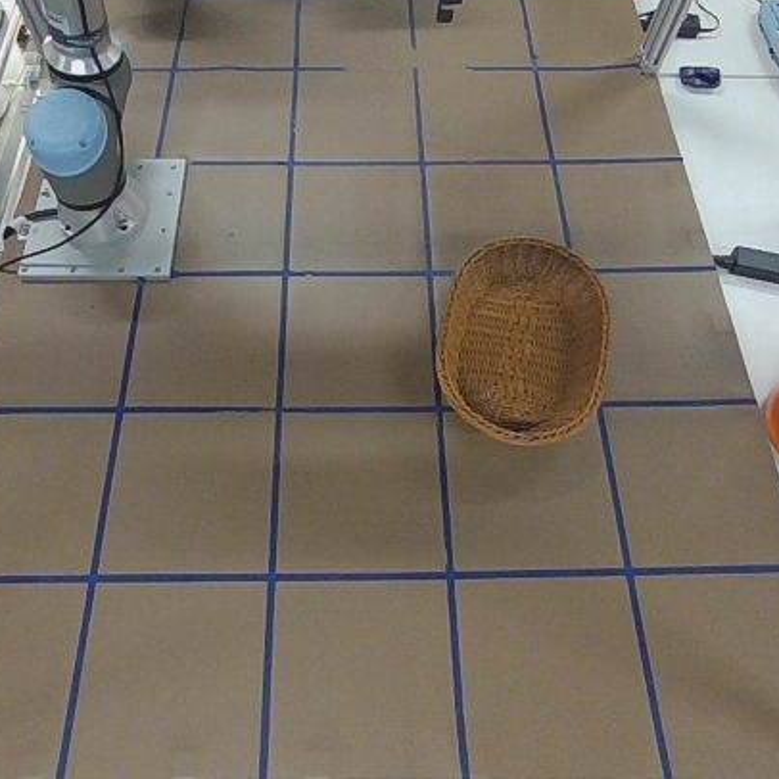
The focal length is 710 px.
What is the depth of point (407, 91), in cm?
139.4
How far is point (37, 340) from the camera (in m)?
1.122
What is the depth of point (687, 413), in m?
1.056
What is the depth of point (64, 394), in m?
1.080
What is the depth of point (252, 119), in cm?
135.5
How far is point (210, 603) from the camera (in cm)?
93.0
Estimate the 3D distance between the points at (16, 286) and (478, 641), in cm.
89.7
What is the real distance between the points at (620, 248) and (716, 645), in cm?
61.0
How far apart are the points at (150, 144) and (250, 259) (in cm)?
33.1
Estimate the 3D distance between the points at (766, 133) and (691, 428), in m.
0.746
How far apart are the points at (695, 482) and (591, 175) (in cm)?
56.3
